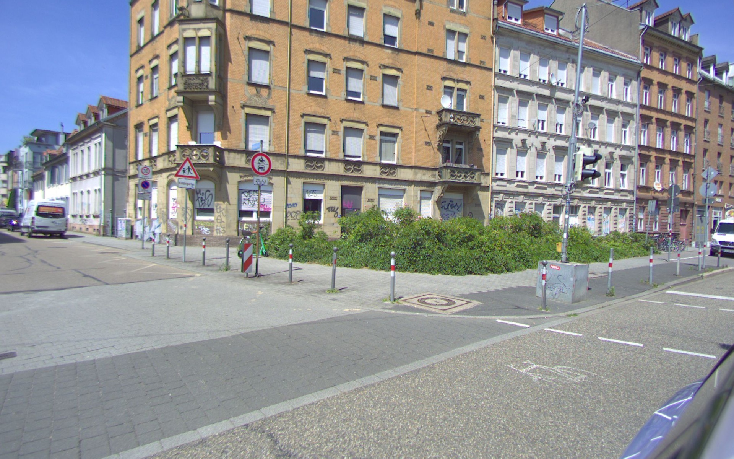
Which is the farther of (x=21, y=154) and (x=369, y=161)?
(x=21, y=154)

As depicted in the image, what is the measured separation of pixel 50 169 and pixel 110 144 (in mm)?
18459

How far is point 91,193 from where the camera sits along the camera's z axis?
30.9 m

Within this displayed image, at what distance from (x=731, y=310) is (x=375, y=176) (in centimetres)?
1708

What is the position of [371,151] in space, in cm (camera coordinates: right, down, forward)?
(55, -419, 2248)

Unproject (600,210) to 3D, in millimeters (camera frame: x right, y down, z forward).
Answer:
(18804, -1101, 29949)

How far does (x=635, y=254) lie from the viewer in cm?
1976

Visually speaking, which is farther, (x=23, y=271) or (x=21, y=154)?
(x=21, y=154)

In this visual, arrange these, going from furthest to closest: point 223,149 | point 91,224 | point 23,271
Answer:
point 91,224, point 223,149, point 23,271

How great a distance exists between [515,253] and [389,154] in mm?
12053

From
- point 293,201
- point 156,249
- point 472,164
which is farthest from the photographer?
point 472,164

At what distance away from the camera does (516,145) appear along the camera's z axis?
26.9 meters

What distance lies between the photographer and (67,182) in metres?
36.9

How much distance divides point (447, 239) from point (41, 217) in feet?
91.6

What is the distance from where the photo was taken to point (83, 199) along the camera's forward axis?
107ft

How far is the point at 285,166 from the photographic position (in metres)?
20.5

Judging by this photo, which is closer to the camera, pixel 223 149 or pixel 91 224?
pixel 223 149

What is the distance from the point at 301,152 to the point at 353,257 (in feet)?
34.2

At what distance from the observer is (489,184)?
25489 millimetres

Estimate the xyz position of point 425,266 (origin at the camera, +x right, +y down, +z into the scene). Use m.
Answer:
(1.83, 1.15, 11.01)

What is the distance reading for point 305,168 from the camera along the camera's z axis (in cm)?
2105

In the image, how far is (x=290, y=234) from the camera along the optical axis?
605 inches

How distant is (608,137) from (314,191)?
958 inches
